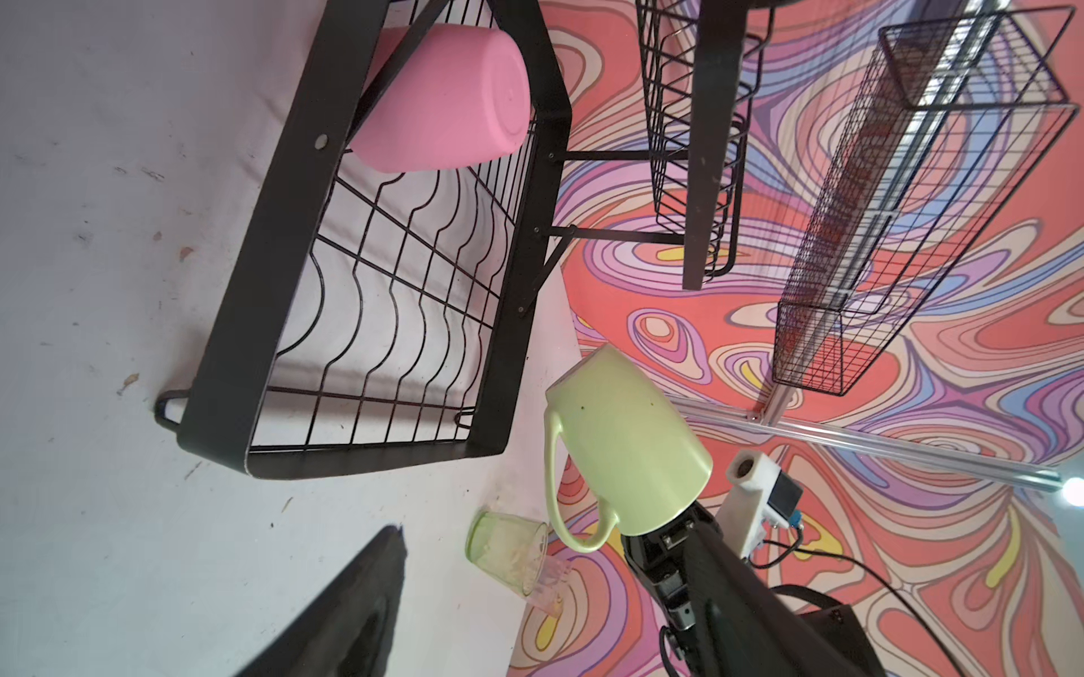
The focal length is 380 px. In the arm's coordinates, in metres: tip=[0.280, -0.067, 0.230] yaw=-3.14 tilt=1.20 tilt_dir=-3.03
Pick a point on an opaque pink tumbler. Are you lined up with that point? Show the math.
Opaque pink tumbler: pixel (449, 118)
Going straight down, the gripper lands at: (76, 390)
Gap right in the image ≈ 0.138 m
Gap up in the image ≈ 0.110 m
Image right, in the arm's axes = (cos(yaw), sin(yaw)) = (cos(-3.14), sin(-3.14)) = (-1.000, -0.002)
Image up, in the arm's axes = (-sin(yaw), cos(yaw)) = (0.002, -1.000)
Move = gap right × image right + gap up × image up = 0.138 × (-1.000, -0.002) + 0.110 × (0.002, -1.000) = (-0.138, -0.110) m
New position = tip + move = (0.280, -0.067) + (-0.138, -0.110) = (0.142, -0.177) m
Distance to move = √((-0.138)² + (-0.110)²) = 0.176 m
Lined up (within 0.02 m)? 0.176 ≥ 0.02, so no
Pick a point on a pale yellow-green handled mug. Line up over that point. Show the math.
Pale yellow-green handled mug: pixel (641, 459)
Going straight down, the gripper lands at: (76, 390)
Gap right in the image ≈ 0.138 m
Gap up in the image ≈ -0.072 m
Image right, in the arm's axes = (cos(yaw), sin(yaw)) = (cos(-3.14), sin(-3.14)) = (-1.000, -0.002)
Image up, in the arm's axes = (-sin(yaw), cos(yaw)) = (0.002, -1.000)
Move = gap right × image right + gap up × image up = 0.138 × (-1.000, -0.002) + (-0.072) × (0.002, -1.000) = (-0.138, 0.072) m
New position = tip + move = (0.280, -0.067) + (-0.138, 0.072) = (0.142, 0.005) m
Distance to move = √((-0.138)² + 0.072²) = 0.156 m
Lined up before moving (within 0.02 m)? 0.156 ≥ 0.02, so no
